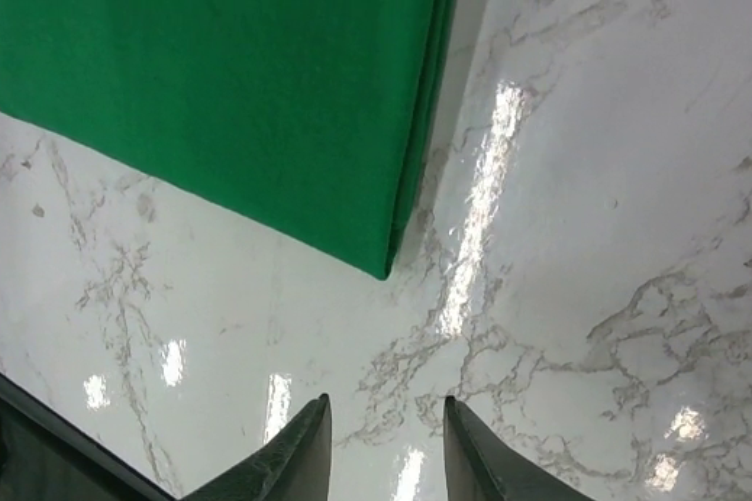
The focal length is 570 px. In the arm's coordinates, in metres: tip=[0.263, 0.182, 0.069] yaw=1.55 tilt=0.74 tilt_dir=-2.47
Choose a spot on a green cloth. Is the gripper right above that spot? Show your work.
Green cloth: at (277, 102)
Spot straight below the gripper: (472, 347)
Gap right in the picture ≈ -0.060 m
Gap up in the picture ≈ 0.081 m
Picture right, in the arm's axes = (cos(yaw), sin(yaw)) = (cos(1.55), sin(1.55)) = (0.021, 1.000)
Picture up, in the arm's axes = (-sin(yaw), cos(yaw)) = (-1.000, 0.021)
Move = gap right * picture right + gap up * picture up = -0.060 * (0.021, 1.000) + 0.081 * (-1.000, 0.021) = (-0.082, -0.058) m
Goal = tip + move = (0.263, 0.182) + (-0.082, -0.058) = (0.181, 0.124) m
Length of the move = sqrt((-0.082)^2 + (-0.058)^2) = 0.100 m
Lined up (within 0.02 m)? 0.100 >= 0.02, so no
